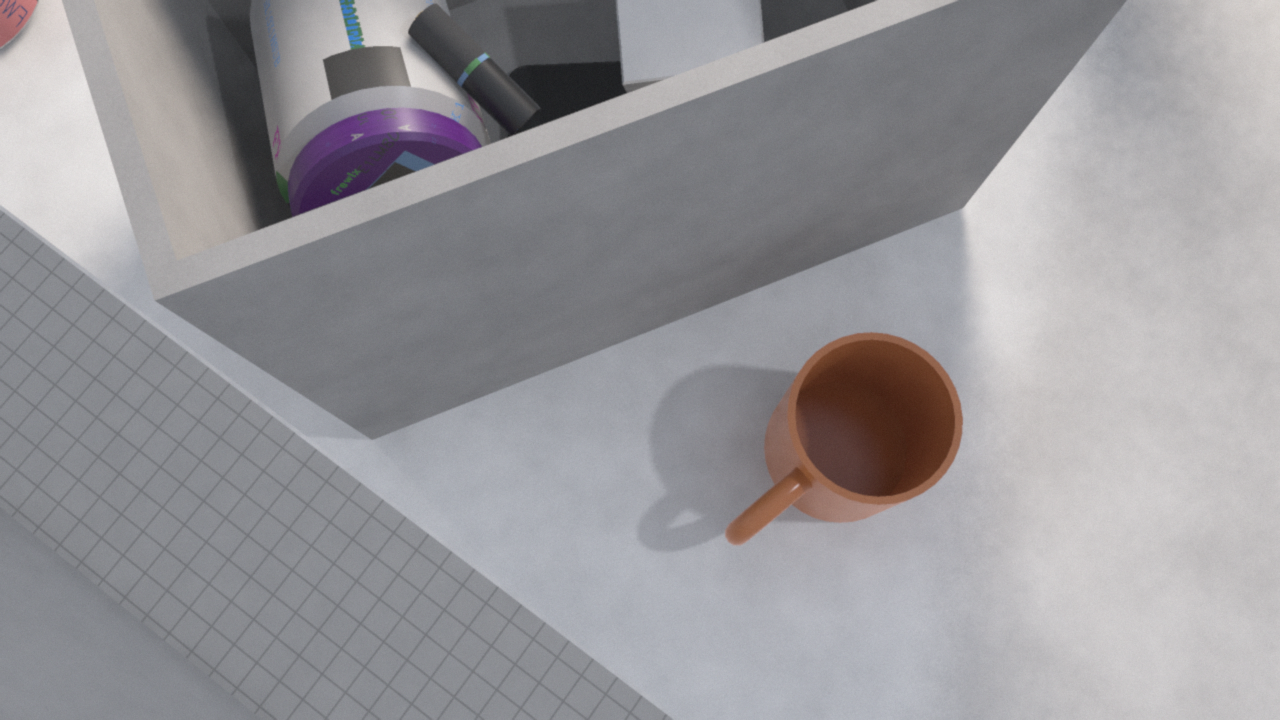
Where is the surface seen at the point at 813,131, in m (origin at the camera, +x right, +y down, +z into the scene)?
(0.055, -0.073, 0.335)

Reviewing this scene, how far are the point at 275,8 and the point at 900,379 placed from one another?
0.927ft

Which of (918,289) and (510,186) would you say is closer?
(510,186)

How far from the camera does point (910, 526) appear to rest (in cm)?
47.0

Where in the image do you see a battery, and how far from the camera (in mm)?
(473, 69), 355 mm

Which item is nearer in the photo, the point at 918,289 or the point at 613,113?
the point at 613,113

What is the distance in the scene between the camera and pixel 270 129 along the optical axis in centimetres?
36.5

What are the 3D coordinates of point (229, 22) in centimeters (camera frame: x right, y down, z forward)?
(-18.5, -15.2, 47.3)

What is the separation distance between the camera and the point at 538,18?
0.527 m

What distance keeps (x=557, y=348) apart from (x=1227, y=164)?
338 millimetres

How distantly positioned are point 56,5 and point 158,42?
252 mm

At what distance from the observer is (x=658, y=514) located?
1.549ft

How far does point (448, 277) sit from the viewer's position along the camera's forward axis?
0.330 metres

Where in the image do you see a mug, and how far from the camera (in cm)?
(857, 433), 47.6 cm

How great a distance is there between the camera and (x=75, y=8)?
11.27 inches

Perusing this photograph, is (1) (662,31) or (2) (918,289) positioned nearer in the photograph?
(1) (662,31)

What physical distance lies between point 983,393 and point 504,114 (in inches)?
10.23

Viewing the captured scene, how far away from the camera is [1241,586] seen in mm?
464

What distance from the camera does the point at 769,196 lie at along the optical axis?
37.8cm
